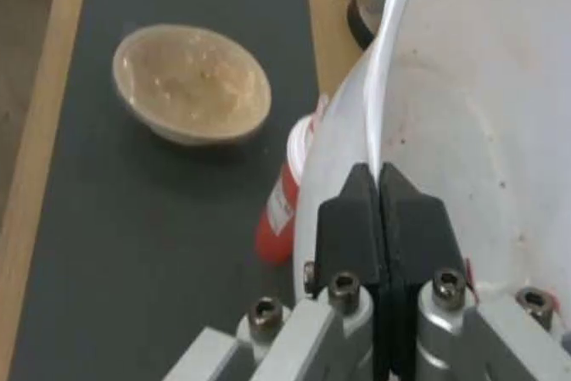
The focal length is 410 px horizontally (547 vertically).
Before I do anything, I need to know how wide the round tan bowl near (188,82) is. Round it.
Around 21 centimeters
